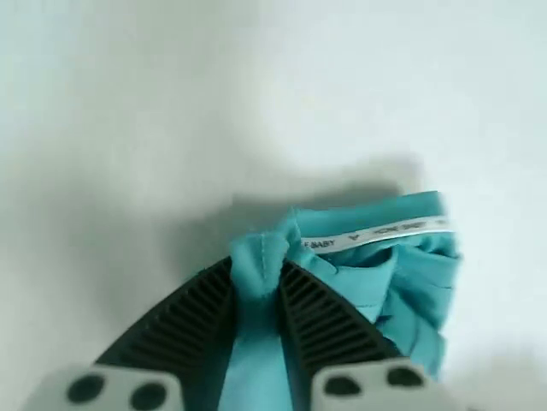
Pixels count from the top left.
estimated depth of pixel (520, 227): 25.5 cm
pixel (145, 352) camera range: 8.7 cm
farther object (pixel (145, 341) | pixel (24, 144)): Pixel (24, 144)
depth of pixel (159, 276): 22.7 cm
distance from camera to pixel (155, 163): 22.0 cm
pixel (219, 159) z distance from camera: 22.4 cm
